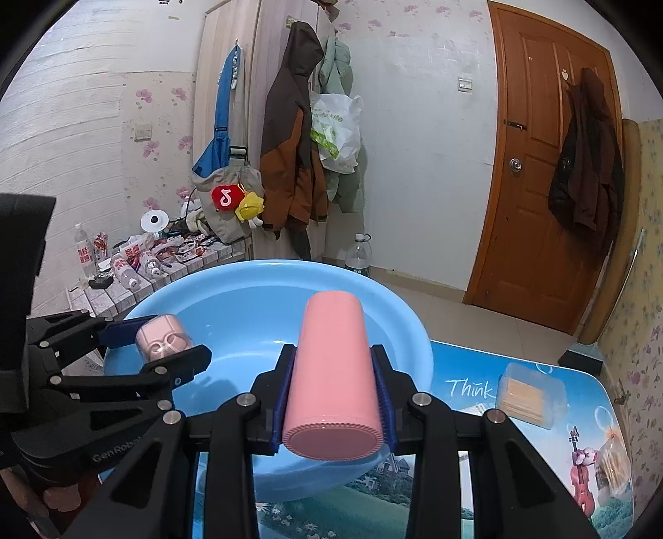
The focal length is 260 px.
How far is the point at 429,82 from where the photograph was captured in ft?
3.25

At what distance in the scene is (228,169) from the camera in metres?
0.83

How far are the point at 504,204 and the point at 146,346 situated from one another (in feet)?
4.97

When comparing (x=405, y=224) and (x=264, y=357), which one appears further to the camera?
(x=405, y=224)

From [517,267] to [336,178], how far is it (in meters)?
1.14

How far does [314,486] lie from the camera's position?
0.266 ft

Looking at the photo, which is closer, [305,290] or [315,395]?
[315,395]

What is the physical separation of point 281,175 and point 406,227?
834 mm

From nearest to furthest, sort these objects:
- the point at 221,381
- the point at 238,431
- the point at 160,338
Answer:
1. the point at 238,431
2. the point at 160,338
3. the point at 221,381

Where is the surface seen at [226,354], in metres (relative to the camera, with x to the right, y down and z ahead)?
(-0.124, 0.081, 0.270)

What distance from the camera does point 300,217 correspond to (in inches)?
40.48

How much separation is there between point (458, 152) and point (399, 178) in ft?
1.25

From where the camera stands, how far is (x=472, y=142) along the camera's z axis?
1.05 meters

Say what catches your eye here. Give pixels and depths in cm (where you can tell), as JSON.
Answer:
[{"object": "clear box", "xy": [528, 394]}, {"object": "mat", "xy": [464, 367], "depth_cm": 27.5}]

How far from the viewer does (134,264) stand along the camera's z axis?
0.72 m

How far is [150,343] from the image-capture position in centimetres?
13.1

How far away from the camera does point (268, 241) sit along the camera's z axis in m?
1.16

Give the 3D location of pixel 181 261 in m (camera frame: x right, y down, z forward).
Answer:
(-0.545, -0.087, 0.802)
